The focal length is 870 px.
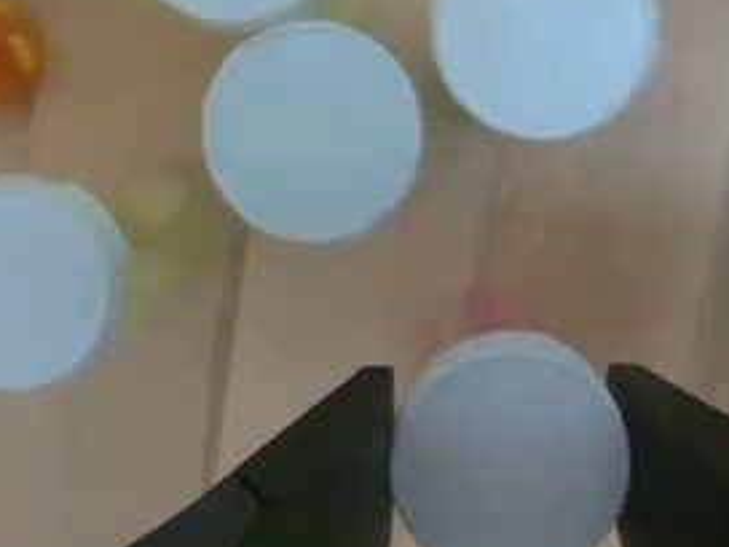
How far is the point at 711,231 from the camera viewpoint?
0.162m

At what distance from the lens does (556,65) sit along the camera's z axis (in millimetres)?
100

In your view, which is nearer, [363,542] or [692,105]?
[363,542]

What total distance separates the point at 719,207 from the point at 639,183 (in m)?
0.016

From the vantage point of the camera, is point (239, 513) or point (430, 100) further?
point (430, 100)

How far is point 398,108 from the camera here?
0.102m

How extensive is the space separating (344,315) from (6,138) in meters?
0.072

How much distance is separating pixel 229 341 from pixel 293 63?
82 mm

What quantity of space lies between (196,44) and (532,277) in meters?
0.077

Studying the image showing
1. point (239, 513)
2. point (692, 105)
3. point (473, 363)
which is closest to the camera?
point (239, 513)

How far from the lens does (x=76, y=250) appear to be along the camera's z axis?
0.354 feet

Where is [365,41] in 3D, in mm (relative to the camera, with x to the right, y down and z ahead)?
(0, -27, 102)

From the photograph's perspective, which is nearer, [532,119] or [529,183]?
[532,119]

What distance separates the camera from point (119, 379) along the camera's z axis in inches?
6.90

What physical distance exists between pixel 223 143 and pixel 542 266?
0.265 feet

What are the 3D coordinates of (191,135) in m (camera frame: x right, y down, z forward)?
(-0.032, -0.026, 0.167)

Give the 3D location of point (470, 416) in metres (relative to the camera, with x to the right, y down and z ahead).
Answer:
(0.011, 0.015, 0.091)

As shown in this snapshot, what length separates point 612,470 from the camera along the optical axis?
0.091 m

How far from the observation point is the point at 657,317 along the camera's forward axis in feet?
0.543

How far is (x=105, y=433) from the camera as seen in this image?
177mm

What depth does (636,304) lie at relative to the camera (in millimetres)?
165

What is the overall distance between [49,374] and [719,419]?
0.078m

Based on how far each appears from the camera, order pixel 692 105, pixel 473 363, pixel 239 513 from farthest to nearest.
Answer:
pixel 692 105, pixel 473 363, pixel 239 513
